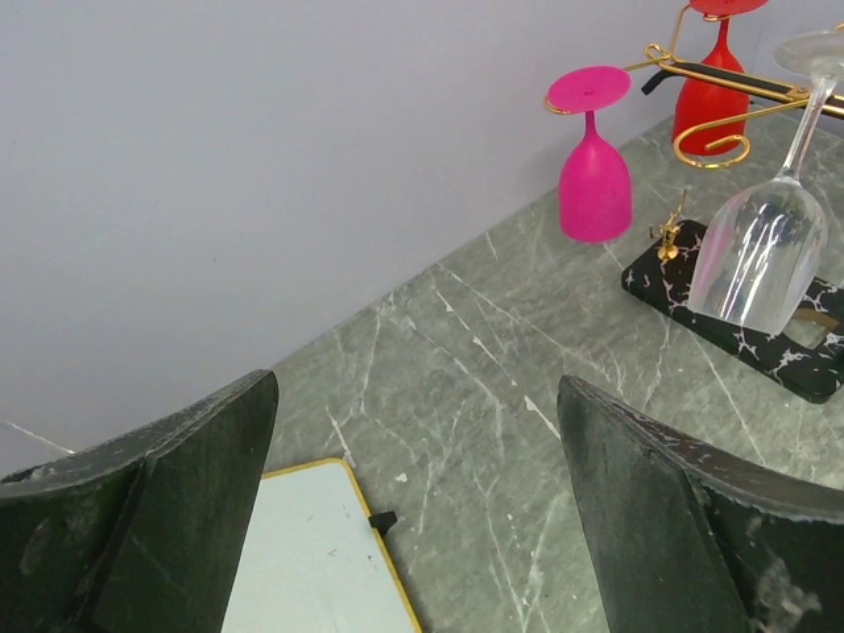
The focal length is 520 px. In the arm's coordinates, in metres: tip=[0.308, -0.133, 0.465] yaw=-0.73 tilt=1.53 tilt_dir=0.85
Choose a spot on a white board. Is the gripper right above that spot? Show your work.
White board: at (314, 572)
Where the gripper would land: (549, 619)
Error right in the picture ≈ -0.222 m
Error up in the picture ≈ 0.039 m
Picture right, in the arm's axes = (cos(yaw), sin(yaw)) = (cos(-0.73), sin(-0.73)) = (0.745, -0.667)
Picture up, in the arm's axes = (-sin(yaw), cos(yaw)) = (0.667, 0.745)
Move = error right × picture right + error up × picture up = -0.222 × (0.745, -0.667) + 0.039 × (0.667, 0.745) = (-0.139, 0.177) m
New position = tip + move = (0.308, -0.133) + (-0.139, 0.177) = (0.169, 0.044) m
Length of the move = √((-0.139)² + 0.177²) = 0.225 m
Lined up (within 0.02 m)? 0.225 ≥ 0.02, so no
